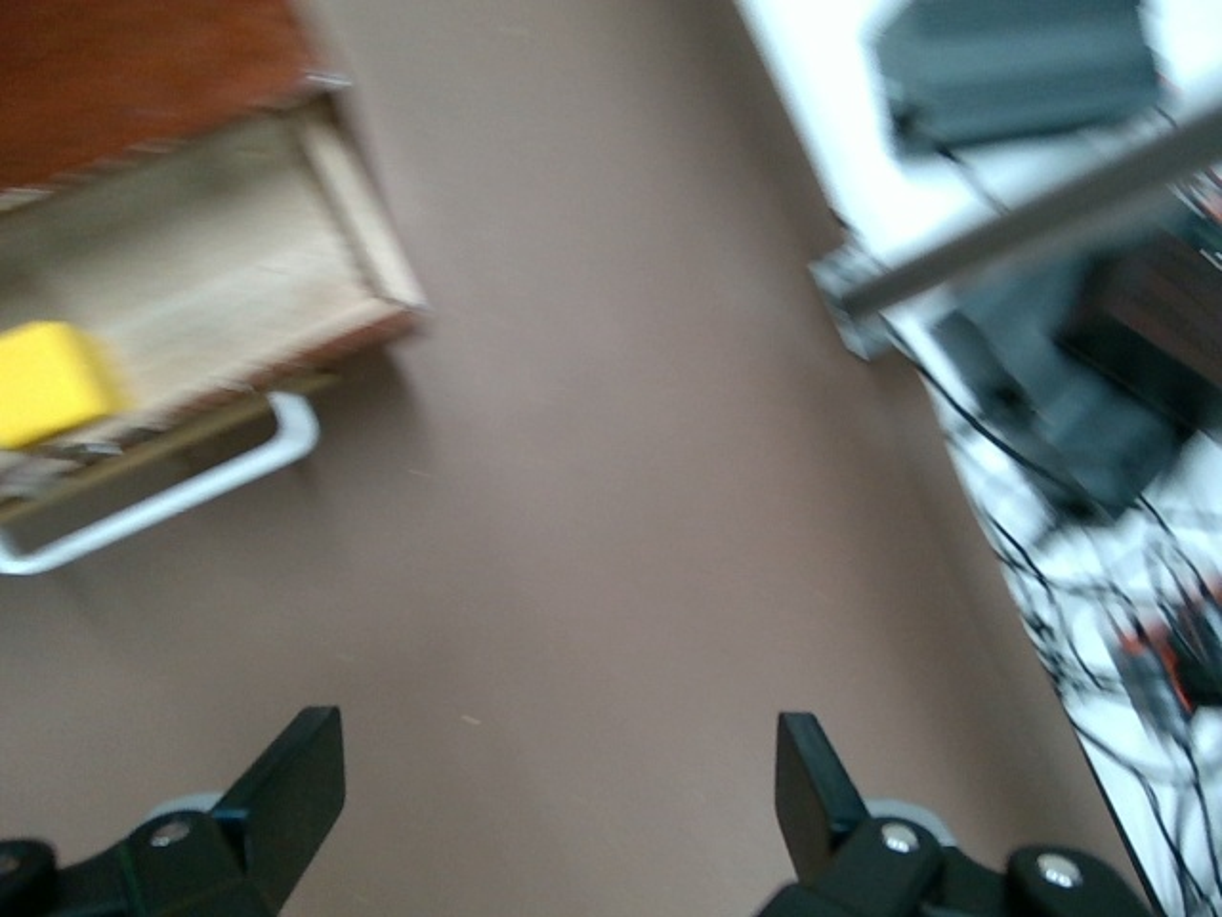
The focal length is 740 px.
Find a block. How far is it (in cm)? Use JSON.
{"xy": [56, 383], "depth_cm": 35.3}
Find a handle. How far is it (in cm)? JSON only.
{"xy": [174, 501], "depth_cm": 50.5}
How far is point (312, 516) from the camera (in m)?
0.536
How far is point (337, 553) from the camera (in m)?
0.539
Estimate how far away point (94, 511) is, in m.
0.500
